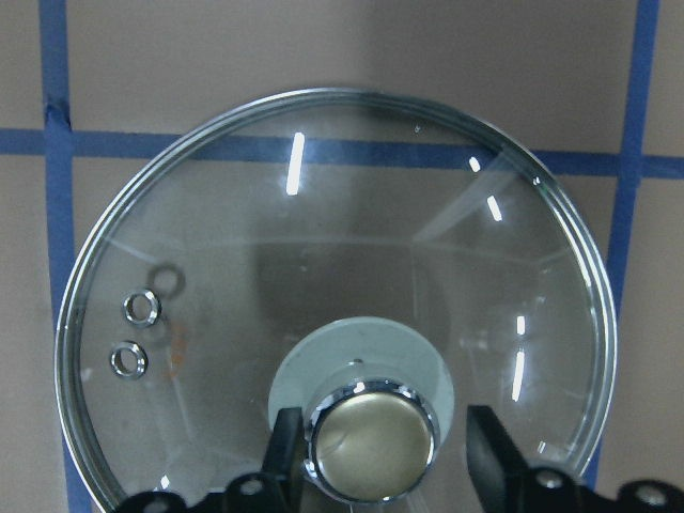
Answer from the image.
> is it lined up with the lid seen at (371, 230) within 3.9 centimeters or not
no
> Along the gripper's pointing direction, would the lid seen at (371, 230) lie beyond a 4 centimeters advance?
yes
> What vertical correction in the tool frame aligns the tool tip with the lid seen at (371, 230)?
up by 6.4 centimeters
